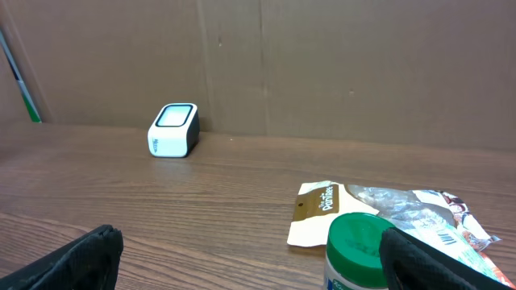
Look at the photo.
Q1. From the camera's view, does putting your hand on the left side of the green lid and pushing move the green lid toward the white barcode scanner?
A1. no

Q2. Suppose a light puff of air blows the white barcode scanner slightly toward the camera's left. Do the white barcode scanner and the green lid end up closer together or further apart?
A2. further apart

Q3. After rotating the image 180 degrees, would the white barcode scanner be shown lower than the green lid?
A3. yes

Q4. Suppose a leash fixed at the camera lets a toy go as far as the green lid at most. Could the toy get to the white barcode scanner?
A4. no

